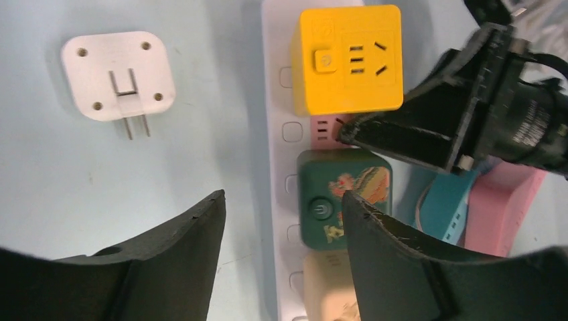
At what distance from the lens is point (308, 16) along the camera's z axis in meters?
0.169

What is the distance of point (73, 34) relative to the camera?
201 millimetres

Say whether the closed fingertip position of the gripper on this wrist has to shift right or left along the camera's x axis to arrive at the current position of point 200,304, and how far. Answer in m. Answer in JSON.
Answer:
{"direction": "left", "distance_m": 0.028}

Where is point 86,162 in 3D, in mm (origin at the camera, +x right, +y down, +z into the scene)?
(-148, 1, 212)

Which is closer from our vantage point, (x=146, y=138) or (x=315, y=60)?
(x=315, y=60)

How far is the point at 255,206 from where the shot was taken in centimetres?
25.7

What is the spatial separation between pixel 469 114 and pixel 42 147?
0.292 metres

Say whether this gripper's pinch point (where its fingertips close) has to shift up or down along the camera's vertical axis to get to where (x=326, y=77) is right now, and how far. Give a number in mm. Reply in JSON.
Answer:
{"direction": "up", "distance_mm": 69}

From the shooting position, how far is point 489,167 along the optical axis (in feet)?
0.945

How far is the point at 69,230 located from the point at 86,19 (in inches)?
6.08

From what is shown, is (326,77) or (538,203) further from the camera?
(538,203)

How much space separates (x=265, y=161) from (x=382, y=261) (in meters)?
0.182

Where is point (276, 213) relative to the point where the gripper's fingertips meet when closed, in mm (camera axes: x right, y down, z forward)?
(-6, 24, 86)

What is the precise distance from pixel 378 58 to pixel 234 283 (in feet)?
0.718

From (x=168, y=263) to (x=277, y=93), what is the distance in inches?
6.70

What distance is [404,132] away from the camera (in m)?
0.200

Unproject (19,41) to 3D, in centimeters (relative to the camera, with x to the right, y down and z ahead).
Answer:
(-17.9, -8.1, 19.3)

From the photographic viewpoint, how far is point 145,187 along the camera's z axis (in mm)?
227

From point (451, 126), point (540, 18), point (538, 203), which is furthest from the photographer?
point (538, 203)

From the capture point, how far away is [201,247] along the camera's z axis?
101 mm

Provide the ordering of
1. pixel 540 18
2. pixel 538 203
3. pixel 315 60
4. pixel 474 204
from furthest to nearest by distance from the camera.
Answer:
pixel 538 203, pixel 540 18, pixel 474 204, pixel 315 60

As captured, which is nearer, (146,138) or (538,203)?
(146,138)

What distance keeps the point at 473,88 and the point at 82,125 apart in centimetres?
27.1

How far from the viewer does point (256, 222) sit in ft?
0.850

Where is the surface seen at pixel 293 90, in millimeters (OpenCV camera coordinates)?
(5, -54, 220)

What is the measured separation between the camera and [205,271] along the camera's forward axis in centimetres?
10.6

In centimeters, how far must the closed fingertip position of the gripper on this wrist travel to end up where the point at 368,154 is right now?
8.2
